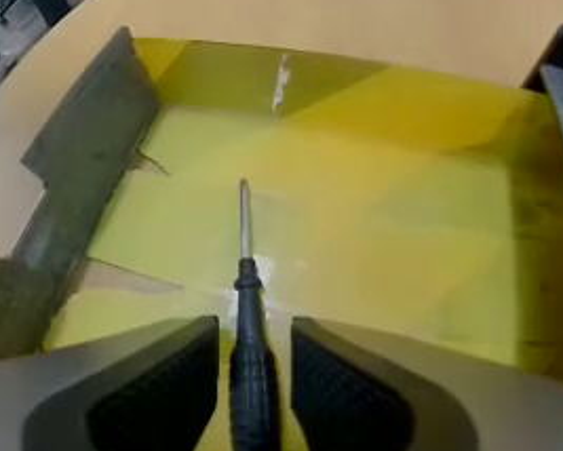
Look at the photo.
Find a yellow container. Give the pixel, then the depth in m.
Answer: column 422, row 169, 0.15 metres
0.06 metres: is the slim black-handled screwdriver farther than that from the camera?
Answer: yes
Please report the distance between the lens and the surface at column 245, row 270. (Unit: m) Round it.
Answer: about 0.13 metres
